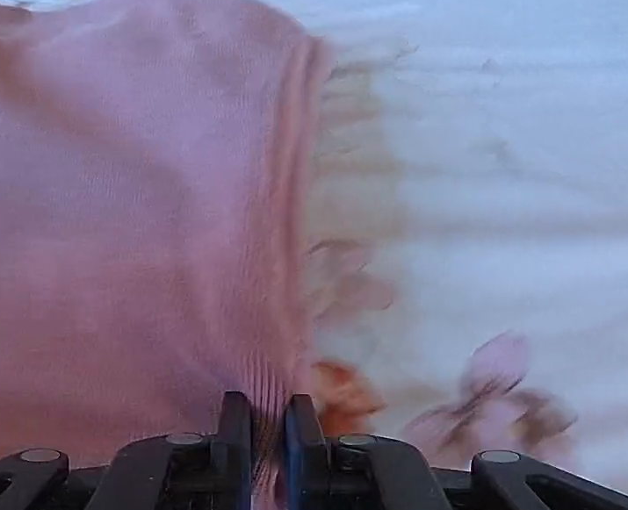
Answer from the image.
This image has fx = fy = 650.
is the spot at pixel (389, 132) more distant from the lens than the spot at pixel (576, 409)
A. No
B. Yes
B
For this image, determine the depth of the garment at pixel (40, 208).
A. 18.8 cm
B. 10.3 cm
A
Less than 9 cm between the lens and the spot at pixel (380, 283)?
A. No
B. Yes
A
